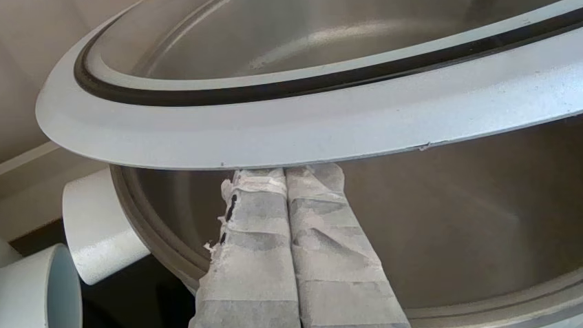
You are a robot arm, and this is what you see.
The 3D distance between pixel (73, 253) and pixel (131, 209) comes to 6 centimeters.
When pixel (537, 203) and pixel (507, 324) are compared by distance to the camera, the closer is pixel (507, 324).
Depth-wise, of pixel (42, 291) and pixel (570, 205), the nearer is pixel (42, 291).
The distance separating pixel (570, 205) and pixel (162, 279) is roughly 27 centimeters.
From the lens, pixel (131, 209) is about 22 centimeters away.
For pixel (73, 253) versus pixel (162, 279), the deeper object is pixel (162, 279).
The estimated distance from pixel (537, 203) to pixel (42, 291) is 29 centimeters.
